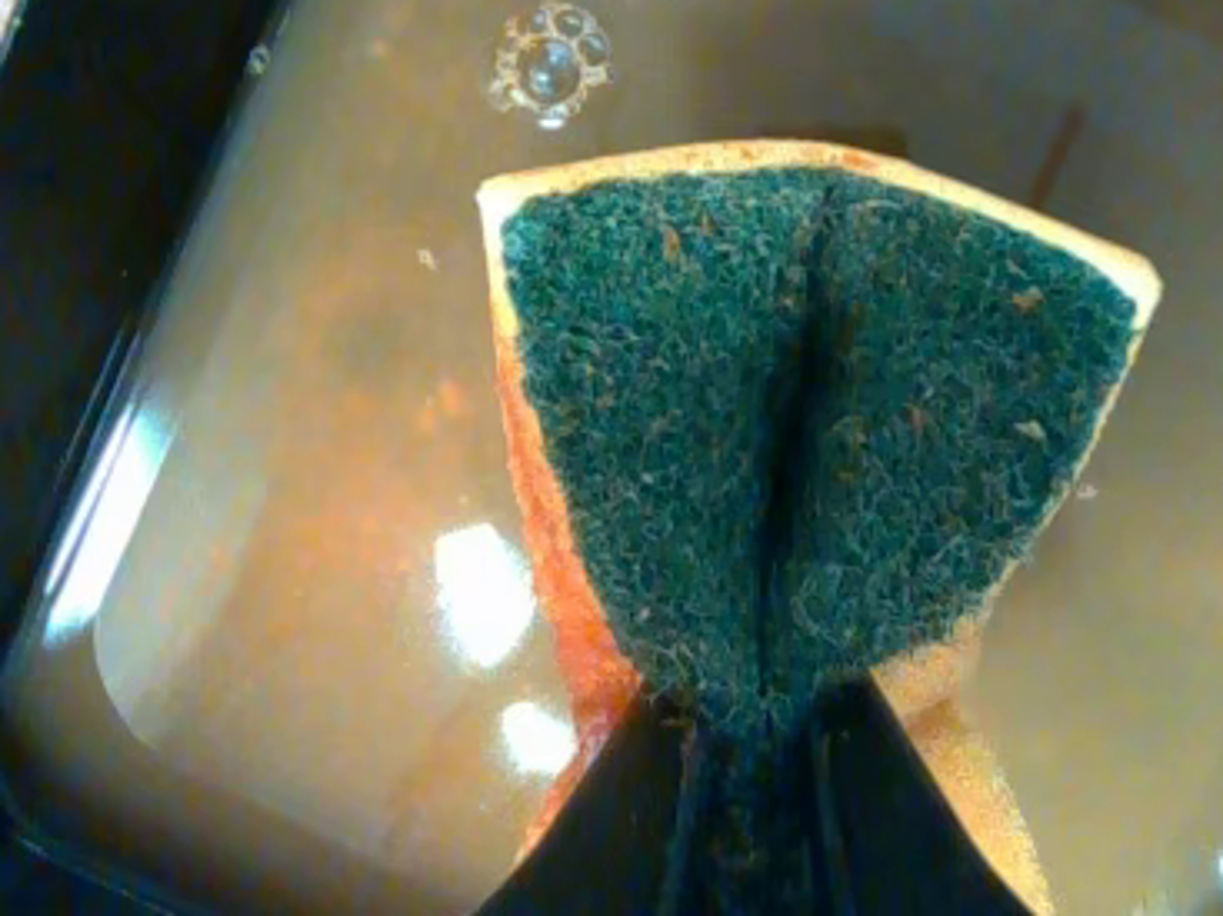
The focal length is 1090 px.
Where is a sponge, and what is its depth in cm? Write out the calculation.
Location: (818, 344)
Edge pixels: (810, 145), (860, 672)
Size in pixels = sqrt((860 - 810)^2 + (672 - 145)^2) = 529 px
True size: about 4.3 cm
Depth = focal length * true size / size in pixels = 1090 * 4.3 / 529 = 8.9 cm
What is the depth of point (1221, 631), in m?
0.150
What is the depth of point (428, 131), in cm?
14.6
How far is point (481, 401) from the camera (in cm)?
14.9
